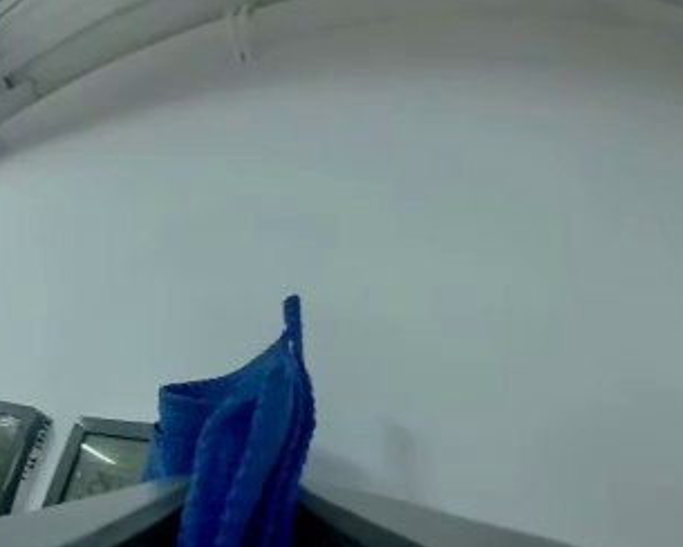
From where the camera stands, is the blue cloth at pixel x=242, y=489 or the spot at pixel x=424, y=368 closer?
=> Should be the blue cloth at pixel x=242, y=489.
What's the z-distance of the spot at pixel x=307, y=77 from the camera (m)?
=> The camera is 0.550 m from the spot at pixel x=307, y=77.
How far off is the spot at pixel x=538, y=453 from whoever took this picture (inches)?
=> 4.2 in from the camera.
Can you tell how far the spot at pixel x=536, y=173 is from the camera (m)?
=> Maybe 0.238 m.
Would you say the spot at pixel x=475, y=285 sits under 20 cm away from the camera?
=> Yes.
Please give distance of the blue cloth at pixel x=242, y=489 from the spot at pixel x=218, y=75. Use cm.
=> 89.2 cm
